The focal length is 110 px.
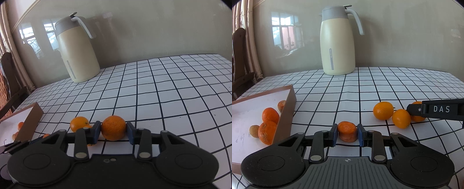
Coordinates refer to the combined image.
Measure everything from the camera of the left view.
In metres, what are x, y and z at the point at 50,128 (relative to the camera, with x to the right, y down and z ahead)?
(-0.160, 0.074, 0.235)

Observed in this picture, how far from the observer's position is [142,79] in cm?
29.1

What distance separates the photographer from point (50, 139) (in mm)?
72

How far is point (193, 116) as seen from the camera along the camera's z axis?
144 mm

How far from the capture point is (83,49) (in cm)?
35.6

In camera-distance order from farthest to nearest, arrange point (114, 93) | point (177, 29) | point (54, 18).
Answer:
point (54, 18) → point (177, 29) → point (114, 93)

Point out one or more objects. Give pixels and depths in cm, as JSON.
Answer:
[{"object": "orange", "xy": [113, 127], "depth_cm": 12.9}, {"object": "tray", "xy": [31, 123], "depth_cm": 23.6}]

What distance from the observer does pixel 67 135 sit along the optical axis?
86 mm

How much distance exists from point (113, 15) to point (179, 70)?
0.336 metres

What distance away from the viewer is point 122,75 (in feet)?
1.163

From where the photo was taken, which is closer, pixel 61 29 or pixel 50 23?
pixel 61 29

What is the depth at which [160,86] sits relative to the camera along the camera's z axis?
24.1cm

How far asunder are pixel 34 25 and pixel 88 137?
727 mm

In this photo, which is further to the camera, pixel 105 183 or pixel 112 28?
pixel 112 28

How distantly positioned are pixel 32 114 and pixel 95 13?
0.455 metres

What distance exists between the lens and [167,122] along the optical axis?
15.7 centimetres

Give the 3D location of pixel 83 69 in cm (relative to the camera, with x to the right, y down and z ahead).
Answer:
(-11.3, -11.2, 38.3)

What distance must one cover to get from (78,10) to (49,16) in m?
0.186
